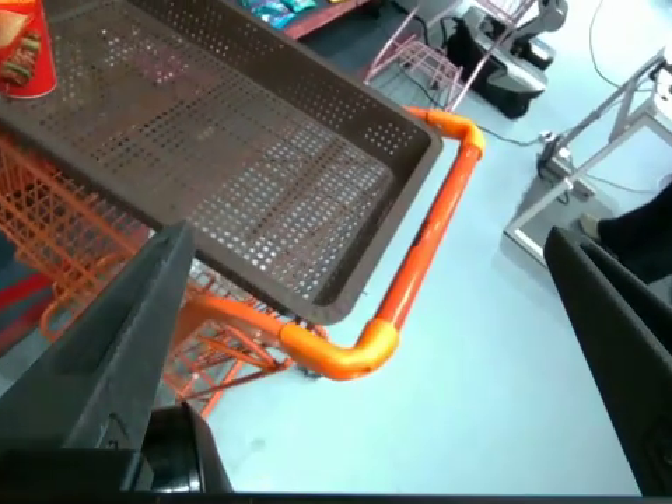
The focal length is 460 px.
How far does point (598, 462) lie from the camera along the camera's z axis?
1514 mm

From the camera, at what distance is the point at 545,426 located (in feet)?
4.913

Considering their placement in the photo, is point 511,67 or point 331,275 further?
point 511,67

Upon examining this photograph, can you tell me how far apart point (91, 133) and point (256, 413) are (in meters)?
0.837

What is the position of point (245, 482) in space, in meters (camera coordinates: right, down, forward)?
(-0.213, 0.537, 1.071)

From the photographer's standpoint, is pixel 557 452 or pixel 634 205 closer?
pixel 557 452

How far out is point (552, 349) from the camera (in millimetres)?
1680

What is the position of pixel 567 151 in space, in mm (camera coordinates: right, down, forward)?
(1126, -488, 2236)

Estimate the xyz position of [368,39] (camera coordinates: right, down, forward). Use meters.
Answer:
(0.146, -0.978, 2.117)

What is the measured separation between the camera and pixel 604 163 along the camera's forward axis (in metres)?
2.458

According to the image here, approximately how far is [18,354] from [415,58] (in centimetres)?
208.5

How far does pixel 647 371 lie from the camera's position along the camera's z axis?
82 mm

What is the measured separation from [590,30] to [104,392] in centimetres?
421.1

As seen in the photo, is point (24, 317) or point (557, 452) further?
point (557, 452)

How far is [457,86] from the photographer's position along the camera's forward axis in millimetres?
2244

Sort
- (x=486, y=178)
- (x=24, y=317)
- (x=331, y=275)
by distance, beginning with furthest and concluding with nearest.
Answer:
(x=486, y=178) → (x=24, y=317) → (x=331, y=275)

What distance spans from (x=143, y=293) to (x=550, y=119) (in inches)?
110.79

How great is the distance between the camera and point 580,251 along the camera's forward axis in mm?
108

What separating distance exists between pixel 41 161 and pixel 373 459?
1.060 m

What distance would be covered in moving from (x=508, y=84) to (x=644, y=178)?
39.24 inches

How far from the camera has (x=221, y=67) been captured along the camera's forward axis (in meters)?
0.668

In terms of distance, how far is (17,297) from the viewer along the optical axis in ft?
3.445

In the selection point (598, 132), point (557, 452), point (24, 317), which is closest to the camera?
point (24, 317)
